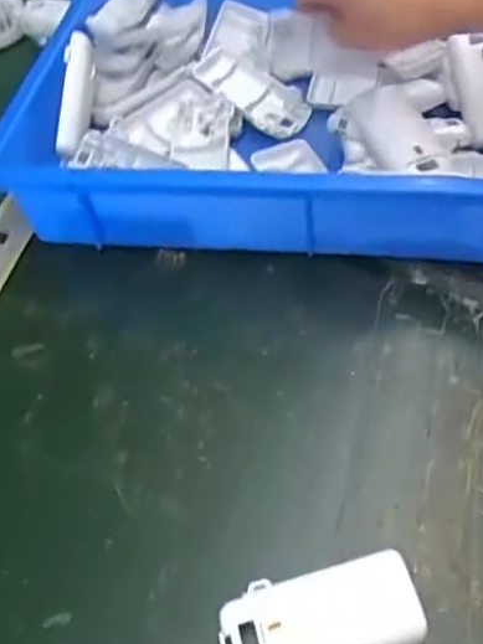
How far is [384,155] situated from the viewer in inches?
19.89

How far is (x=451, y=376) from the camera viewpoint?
42.0 centimetres

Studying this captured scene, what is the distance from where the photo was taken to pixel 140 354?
1.518 feet

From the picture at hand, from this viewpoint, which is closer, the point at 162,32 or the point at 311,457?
the point at 311,457

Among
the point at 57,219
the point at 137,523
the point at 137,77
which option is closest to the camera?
the point at 137,523

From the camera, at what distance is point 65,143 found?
53.7 cm

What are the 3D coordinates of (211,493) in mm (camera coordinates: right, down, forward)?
(-16, 94, 402)

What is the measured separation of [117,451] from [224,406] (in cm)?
6.6

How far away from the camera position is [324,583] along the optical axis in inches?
13.66

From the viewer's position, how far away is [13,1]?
0.75 meters

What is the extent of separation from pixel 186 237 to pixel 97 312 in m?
0.08

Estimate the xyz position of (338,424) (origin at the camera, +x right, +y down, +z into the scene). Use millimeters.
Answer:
(56, 59, 412)

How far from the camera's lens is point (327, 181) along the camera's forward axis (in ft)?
1.39

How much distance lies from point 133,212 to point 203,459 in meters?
0.17

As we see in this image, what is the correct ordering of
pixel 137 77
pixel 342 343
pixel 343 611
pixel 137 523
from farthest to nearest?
1. pixel 137 77
2. pixel 342 343
3. pixel 137 523
4. pixel 343 611

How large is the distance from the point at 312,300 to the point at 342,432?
0.10 m

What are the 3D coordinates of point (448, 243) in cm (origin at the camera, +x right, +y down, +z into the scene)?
(13.2, -5.0, 45.1)

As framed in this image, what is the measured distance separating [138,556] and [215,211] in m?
0.21

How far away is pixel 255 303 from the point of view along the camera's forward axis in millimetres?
475

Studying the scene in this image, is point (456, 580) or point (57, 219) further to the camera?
point (57, 219)

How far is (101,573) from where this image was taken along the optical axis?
38.2 cm

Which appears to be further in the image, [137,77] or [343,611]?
[137,77]

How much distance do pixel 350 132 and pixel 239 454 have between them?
0.814ft
